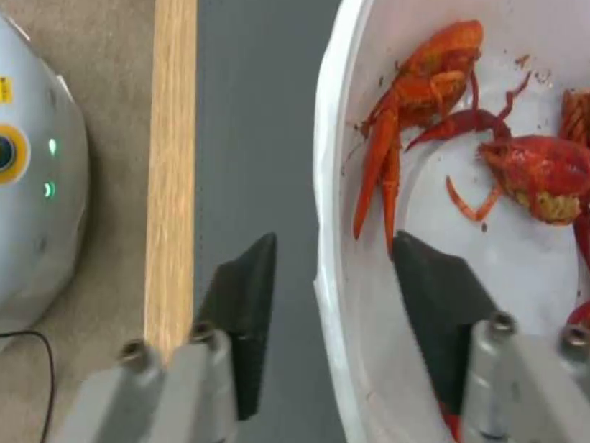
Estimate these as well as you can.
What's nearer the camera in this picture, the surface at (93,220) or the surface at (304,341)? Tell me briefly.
Pretty sure it's the surface at (304,341).
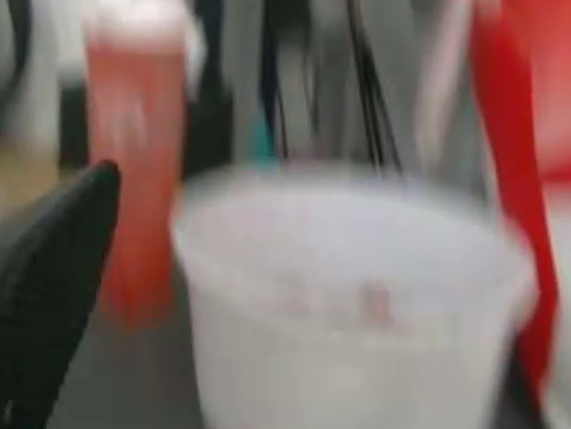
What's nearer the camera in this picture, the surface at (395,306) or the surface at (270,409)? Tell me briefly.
Pretty sure it's the surface at (270,409).
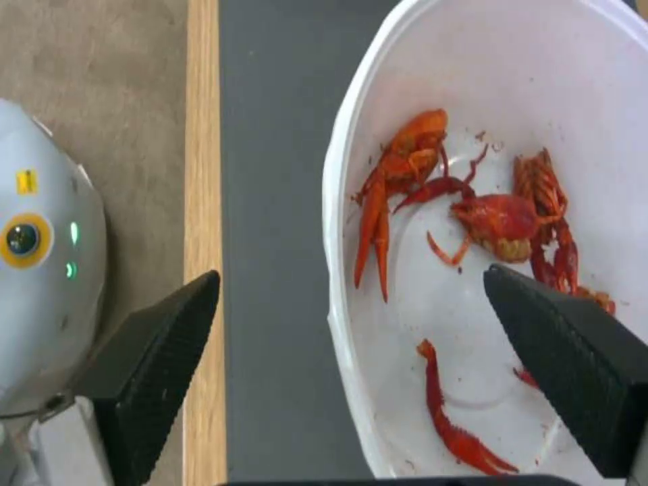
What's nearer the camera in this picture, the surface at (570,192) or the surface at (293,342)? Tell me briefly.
Pretty sure it's the surface at (293,342).
